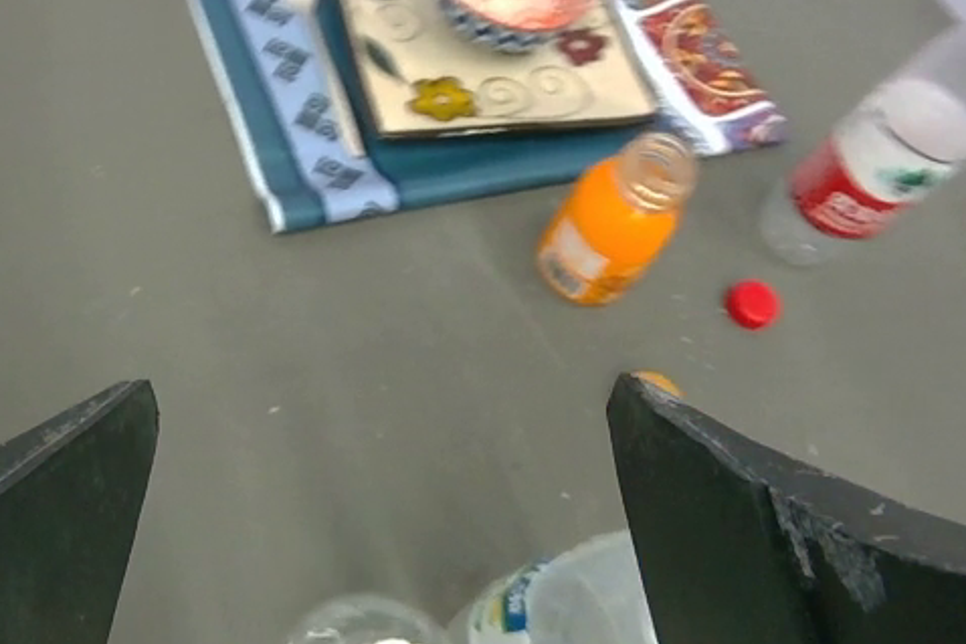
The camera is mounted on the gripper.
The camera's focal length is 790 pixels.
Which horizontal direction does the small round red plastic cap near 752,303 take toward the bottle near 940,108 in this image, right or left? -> Right.
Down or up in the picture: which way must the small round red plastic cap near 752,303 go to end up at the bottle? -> Up.
